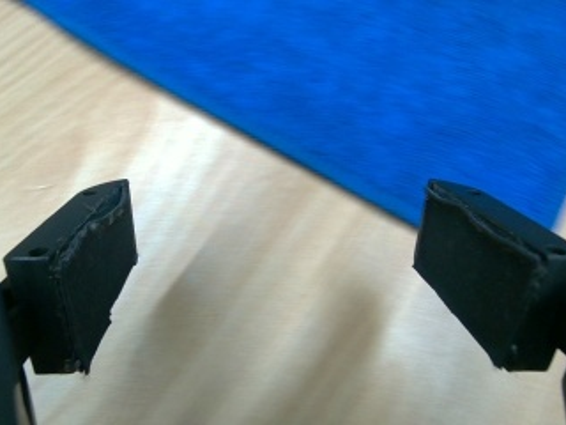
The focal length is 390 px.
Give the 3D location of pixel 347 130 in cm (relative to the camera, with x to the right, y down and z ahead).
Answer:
(2.4, -3.0, 14.5)

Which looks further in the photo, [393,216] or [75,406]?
[393,216]

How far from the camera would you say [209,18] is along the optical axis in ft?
0.535

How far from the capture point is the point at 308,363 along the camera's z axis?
4.31 inches

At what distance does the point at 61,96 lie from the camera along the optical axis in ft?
0.458

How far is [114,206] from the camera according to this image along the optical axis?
0.283 feet

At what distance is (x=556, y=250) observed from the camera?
69 millimetres

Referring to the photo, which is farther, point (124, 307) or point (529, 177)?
point (529, 177)

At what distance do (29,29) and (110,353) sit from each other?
0.140 m

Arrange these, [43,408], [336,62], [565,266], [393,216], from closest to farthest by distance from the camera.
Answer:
[565,266], [43,408], [393,216], [336,62]

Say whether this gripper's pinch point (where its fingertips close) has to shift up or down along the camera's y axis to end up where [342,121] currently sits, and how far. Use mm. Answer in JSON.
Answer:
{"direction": "up", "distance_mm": 30}

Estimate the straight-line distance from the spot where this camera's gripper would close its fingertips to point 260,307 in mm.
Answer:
34

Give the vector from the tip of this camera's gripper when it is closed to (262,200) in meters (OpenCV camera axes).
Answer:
(-0.003, 0.001, 0.022)

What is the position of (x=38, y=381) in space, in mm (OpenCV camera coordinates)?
(-68, 47, 100)

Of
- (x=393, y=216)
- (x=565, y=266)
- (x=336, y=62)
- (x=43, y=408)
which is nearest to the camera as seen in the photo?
(x=565, y=266)

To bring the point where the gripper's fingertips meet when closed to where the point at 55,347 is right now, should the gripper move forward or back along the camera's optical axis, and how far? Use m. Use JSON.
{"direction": "back", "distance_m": 0.040}

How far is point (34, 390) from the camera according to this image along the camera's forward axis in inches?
3.90

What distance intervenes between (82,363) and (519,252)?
0.274 feet

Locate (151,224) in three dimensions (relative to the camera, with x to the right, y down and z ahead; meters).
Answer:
(-0.043, 0.004, 0.122)

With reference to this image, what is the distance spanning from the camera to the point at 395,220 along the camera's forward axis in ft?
0.429

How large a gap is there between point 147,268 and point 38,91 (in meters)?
0.086

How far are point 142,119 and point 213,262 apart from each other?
62 millimetres

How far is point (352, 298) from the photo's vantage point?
0.389 ft

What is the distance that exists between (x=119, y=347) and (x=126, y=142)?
70 mm

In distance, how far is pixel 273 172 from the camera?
13.4 cm

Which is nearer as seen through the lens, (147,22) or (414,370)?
(414,370)
